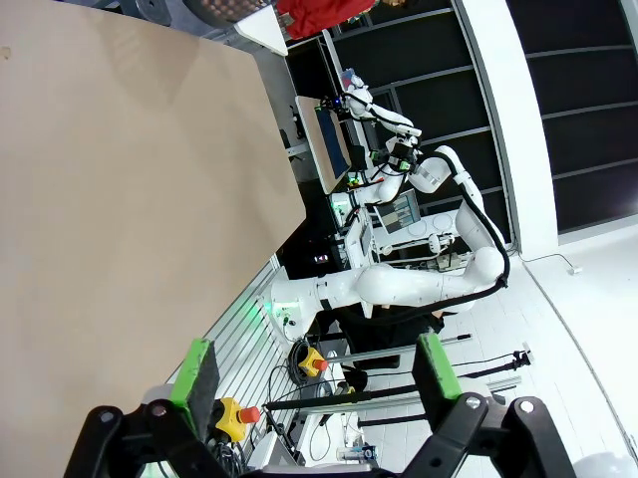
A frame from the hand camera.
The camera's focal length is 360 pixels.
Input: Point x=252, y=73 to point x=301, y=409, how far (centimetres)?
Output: 107 cm
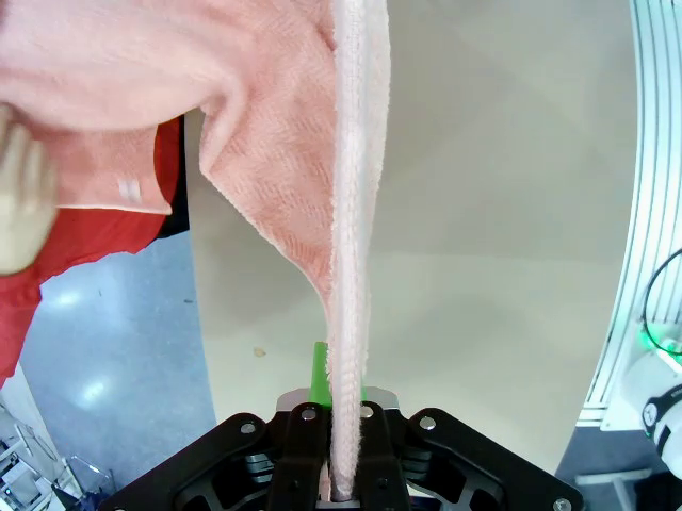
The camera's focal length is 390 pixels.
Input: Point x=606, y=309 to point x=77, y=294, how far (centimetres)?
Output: 241 cm
